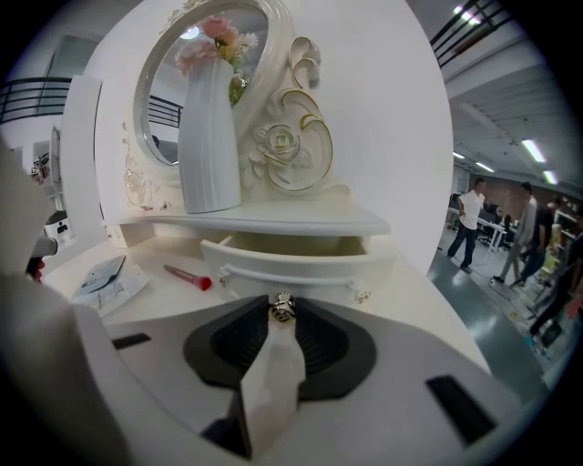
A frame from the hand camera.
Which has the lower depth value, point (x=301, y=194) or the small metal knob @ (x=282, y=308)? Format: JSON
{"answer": "small metal knob @ (x=282, y=308)"}
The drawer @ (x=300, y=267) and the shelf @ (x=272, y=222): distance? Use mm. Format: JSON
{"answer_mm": 48}
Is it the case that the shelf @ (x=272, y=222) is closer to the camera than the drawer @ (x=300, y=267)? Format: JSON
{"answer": false}
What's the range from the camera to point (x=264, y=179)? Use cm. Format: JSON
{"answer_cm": 24.1}
